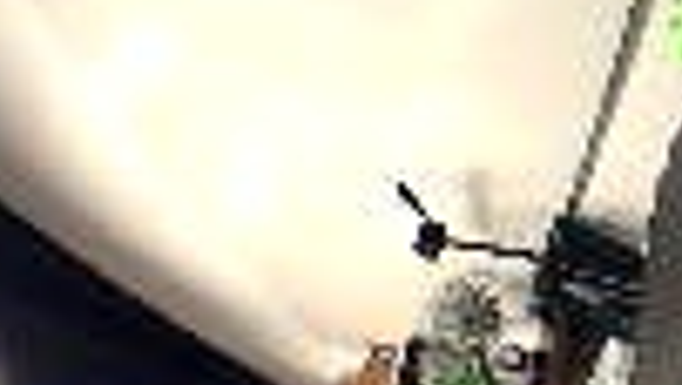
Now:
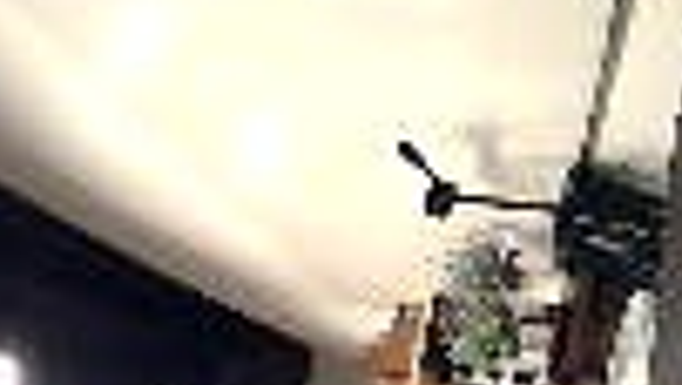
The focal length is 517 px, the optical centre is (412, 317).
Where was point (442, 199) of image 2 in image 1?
[433, 240]
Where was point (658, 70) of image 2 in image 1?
[648, 129]
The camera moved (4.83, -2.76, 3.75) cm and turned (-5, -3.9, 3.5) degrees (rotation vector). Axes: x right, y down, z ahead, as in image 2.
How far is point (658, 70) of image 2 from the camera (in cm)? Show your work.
Match in image 1: (648, 129)
Lens distortion: too large to triangulate
Depth by eye ≈ 80.6 cm
